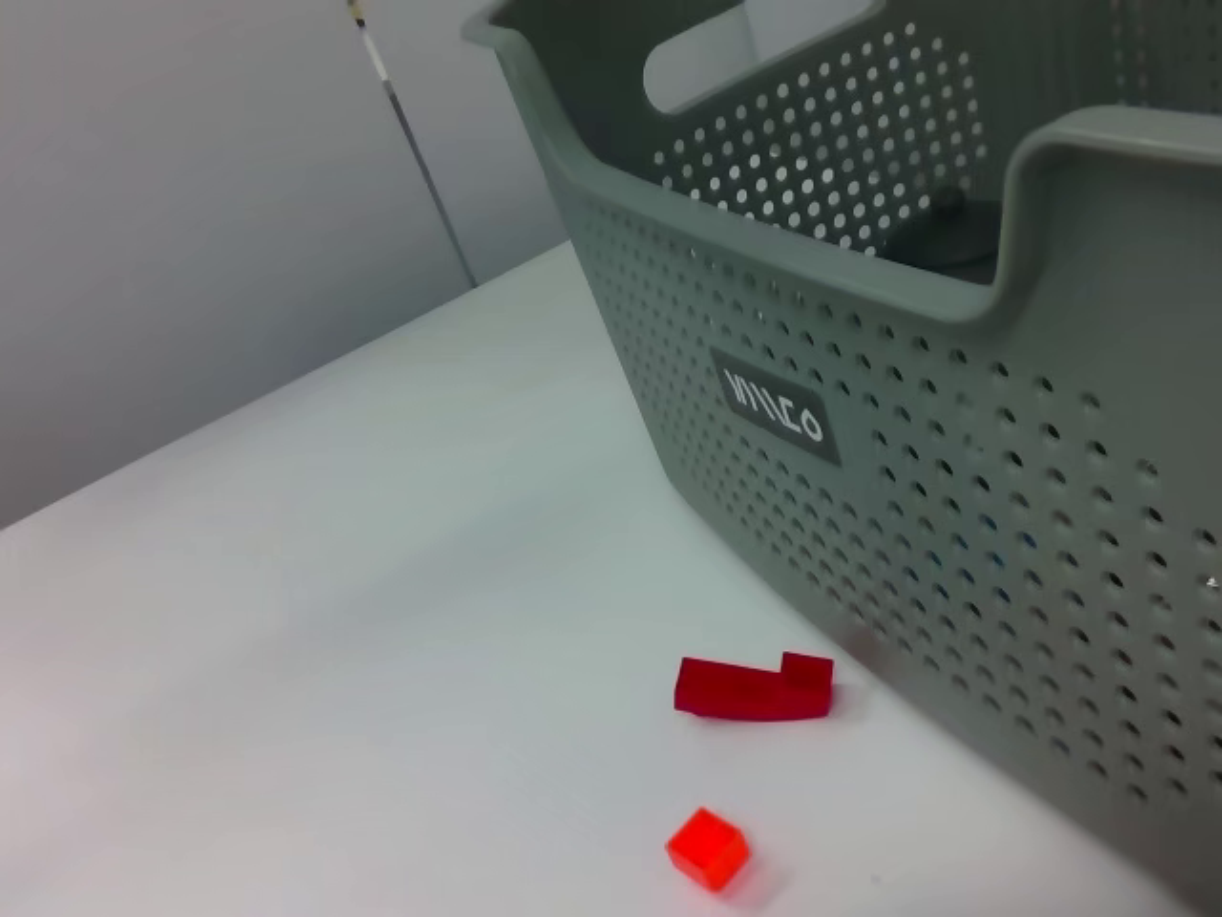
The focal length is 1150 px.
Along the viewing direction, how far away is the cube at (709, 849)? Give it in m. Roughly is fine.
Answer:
about 0.31 m
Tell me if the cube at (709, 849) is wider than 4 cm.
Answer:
nope
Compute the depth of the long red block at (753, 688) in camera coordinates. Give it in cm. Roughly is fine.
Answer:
about 35 cm
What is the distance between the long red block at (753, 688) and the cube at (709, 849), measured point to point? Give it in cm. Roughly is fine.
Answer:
about 6 cm
